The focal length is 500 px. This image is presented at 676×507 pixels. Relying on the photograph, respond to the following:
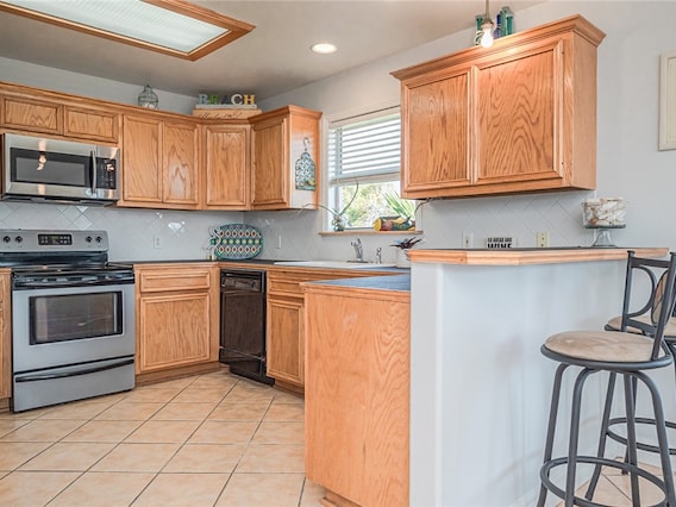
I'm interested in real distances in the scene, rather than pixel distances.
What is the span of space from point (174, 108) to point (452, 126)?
9.54 ft

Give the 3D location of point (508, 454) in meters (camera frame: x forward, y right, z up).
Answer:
(1.85, 0.64, -0.75)

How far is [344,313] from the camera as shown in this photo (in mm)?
1907

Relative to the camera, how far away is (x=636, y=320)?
1.98 meters

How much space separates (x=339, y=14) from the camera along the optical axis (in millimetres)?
3044

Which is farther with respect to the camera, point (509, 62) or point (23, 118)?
point (23, 118)

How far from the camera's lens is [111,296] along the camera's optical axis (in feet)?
11.9

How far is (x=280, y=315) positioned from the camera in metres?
3.58

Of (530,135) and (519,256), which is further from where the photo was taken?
(530,135)

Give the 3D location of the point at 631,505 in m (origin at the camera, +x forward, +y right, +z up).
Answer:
(2.01, 1.20, -1.03)

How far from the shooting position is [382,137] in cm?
384

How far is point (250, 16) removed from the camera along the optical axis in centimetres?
308

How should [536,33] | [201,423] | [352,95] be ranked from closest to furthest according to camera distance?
[536,33] < [201,423] < [352,95]

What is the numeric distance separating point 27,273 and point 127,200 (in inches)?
39.3

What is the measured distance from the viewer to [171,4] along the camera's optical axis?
9.32 feet

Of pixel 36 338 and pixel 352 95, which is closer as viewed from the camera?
pixel 36 338

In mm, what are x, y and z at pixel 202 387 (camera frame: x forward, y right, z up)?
(3802, -1017, -1009)

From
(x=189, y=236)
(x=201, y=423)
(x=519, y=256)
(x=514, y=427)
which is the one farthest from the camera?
(x=189, y=236)

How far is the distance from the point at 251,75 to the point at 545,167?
2663 mm

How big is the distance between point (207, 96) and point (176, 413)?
2885mm

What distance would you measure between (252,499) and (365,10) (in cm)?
267

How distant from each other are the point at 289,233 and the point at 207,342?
3.93 feet

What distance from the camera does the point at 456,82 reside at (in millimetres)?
2881
